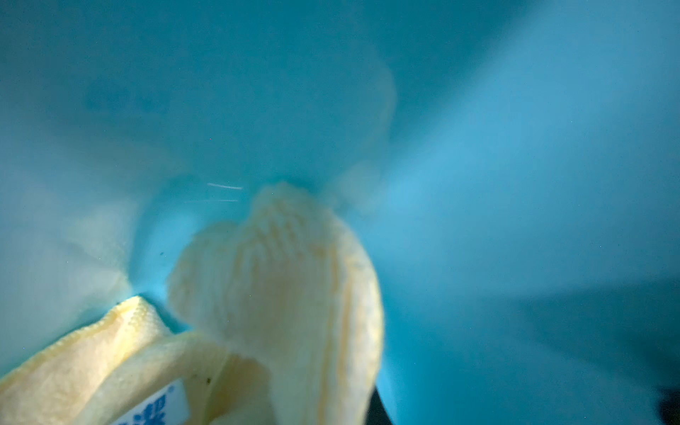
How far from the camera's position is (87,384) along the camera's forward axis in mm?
98

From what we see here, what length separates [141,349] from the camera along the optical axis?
101 mm

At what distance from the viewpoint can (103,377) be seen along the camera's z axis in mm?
99

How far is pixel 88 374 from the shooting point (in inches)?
3.87

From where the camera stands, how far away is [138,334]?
105 millimetres

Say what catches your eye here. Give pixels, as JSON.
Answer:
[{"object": "soft pale yellow cloth", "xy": [287, 276]}]

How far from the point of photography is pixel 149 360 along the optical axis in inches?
3.77
